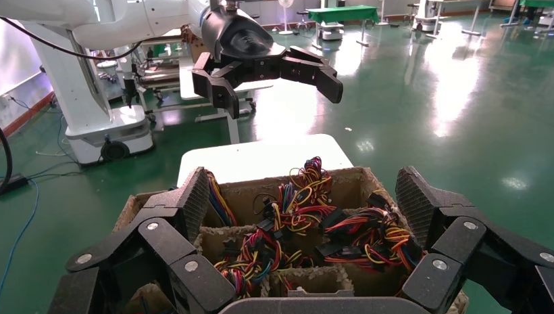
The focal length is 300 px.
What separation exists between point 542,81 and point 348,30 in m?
3.484

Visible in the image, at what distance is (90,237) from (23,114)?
2320 millimetres

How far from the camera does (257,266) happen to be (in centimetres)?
33.5

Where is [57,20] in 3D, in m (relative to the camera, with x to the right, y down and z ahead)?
(-0.363, -0.225, 0.488)

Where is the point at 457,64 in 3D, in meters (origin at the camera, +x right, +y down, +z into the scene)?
(2.455, -1.258, 3.960)

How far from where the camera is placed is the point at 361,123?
2685mm

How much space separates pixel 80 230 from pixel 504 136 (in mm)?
3147

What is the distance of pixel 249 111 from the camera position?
293.2cm

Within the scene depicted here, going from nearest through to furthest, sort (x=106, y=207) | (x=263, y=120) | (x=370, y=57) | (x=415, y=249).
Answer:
(x=415, y=249) < (x=106, y=207) < (x=263, y=120) < (x=370, y=57)

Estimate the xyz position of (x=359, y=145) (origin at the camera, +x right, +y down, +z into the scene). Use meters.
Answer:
(0.664, -0.095, 2.377)

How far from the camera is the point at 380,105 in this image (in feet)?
9.778

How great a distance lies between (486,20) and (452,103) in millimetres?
4852

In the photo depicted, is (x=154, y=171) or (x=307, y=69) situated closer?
(x=307, y=69)

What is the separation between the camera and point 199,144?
250.0 cm

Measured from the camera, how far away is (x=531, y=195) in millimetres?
1789

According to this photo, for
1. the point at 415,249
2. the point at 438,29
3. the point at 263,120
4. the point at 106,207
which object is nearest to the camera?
the point at 415,249

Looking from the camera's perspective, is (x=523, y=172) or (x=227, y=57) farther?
(x=523, y=172)

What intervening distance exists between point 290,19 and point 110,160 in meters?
5.060

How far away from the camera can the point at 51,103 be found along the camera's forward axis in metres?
3.452

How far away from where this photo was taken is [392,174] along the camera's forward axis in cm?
203.2

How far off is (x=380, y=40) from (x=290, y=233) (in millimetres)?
5573

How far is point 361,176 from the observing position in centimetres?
50.4

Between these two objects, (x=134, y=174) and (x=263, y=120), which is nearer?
(x=134, y=174)
